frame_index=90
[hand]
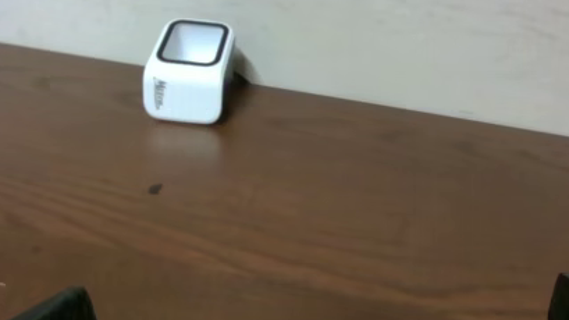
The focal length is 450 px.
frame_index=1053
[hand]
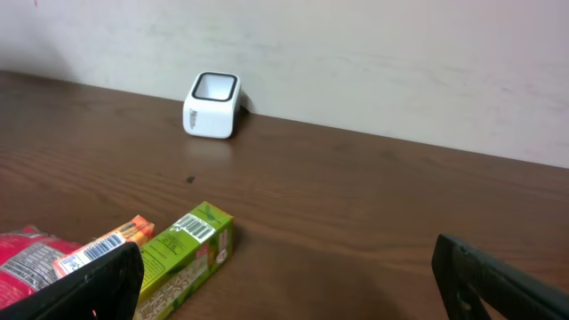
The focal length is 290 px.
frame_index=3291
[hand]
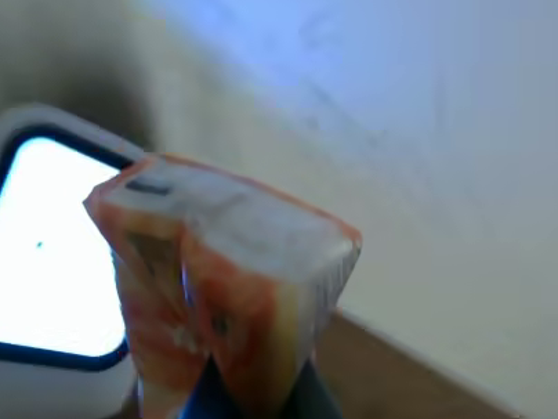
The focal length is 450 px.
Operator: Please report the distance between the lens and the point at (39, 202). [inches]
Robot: 6.1in
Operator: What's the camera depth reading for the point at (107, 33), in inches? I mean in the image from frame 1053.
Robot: 23.6in
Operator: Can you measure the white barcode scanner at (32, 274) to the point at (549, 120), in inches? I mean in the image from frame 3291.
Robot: 9.0in
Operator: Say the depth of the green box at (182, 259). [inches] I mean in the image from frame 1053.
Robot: 8.6in
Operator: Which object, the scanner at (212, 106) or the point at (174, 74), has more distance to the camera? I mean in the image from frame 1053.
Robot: the point at (174, 74)
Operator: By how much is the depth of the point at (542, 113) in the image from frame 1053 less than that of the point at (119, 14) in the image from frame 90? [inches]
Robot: 4.9in
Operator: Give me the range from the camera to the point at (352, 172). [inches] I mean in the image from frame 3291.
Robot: 9.8in
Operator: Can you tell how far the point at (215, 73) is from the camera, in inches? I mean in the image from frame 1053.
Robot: 21.0in
